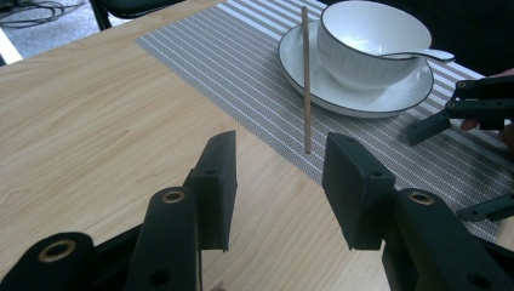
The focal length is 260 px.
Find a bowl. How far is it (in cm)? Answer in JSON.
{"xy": [366, 29], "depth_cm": 30.9}
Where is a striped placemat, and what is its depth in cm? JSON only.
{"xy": [216, 46], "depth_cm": 35.8}
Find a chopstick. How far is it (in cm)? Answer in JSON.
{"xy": [306, 51], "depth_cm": 30.0}
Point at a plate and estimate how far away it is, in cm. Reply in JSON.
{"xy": [381, 103], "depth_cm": 29.4}
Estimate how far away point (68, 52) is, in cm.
33.5
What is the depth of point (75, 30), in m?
1.389
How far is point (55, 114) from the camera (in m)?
0.272
